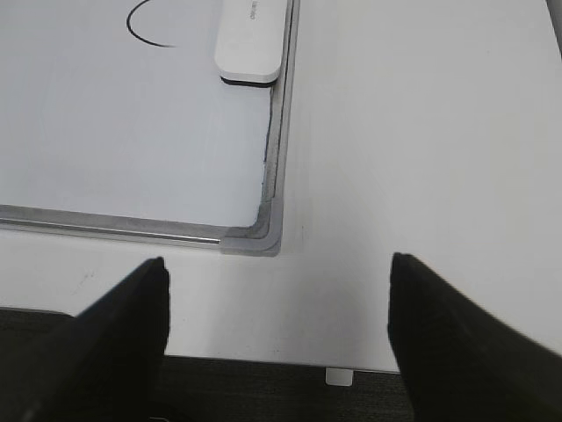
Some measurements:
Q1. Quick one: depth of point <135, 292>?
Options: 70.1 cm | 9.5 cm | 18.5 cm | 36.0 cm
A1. 9.5 cm

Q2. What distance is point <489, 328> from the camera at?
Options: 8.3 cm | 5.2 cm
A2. 8.3 cm

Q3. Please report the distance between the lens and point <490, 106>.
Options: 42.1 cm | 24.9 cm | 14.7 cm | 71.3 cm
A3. 42.1 cm

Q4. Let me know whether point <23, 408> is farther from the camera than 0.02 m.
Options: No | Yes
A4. Yes

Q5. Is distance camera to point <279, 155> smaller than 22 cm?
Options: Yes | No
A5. No

